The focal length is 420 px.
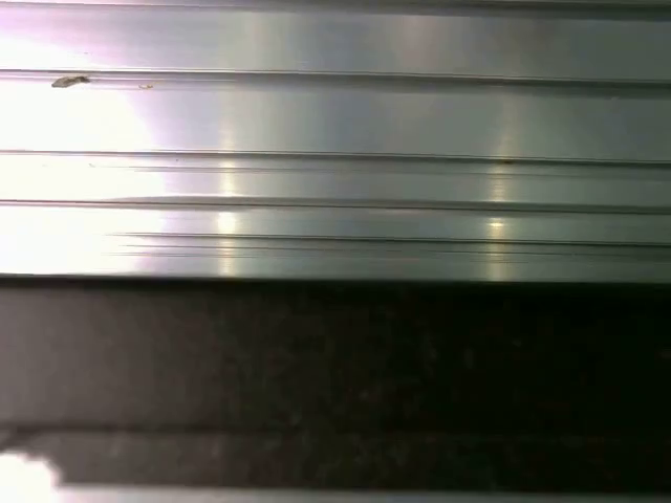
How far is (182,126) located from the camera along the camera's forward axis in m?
0.214

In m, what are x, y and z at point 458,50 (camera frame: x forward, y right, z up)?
(0.203, 0.061, 0.102)

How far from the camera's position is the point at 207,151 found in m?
0.217

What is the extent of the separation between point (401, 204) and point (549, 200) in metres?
0.080

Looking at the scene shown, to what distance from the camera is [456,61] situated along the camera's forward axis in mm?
204

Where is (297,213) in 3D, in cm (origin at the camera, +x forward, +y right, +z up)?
(22.7, -2.1, 2.4)

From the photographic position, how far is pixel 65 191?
22.3 cm

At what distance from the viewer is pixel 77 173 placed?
221 mm

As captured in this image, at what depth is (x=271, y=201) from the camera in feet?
0.737

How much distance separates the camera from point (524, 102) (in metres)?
0.209

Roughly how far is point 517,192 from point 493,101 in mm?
49

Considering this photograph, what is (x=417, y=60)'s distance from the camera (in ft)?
0.670

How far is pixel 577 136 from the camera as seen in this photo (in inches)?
8.37

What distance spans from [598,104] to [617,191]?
0.047 m

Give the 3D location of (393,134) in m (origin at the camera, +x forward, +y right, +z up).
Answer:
(0.214, 0.030, 0.063)

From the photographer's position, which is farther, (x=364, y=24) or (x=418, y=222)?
(x=418, y=222)

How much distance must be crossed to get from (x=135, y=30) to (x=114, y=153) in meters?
0.062

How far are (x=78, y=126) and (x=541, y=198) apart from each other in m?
0.248

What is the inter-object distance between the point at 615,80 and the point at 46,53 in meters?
0.285

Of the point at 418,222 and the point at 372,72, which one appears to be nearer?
the point at 372,72
